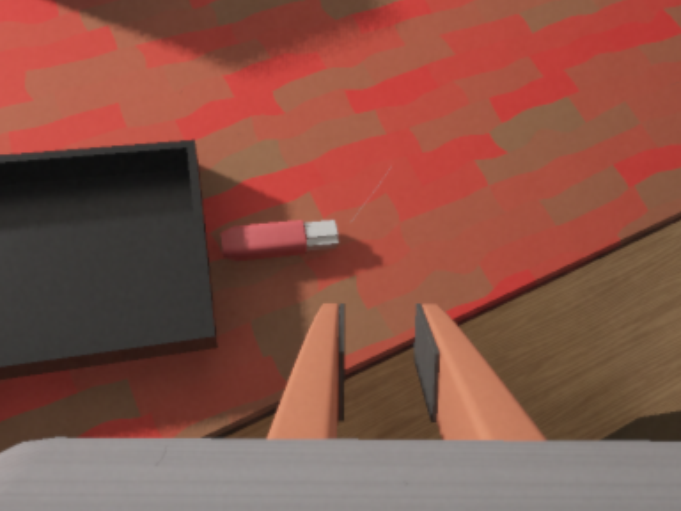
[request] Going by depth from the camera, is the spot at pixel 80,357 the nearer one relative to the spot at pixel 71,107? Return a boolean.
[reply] true
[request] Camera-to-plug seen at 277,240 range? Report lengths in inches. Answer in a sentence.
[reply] Looking through the camera, the plug seen at 277,240 is about 10.6 inches away.
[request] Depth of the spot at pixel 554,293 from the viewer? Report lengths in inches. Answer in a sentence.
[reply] In this image, the depth of the spot at pixel 554,293 is roughly 42.0 inches.
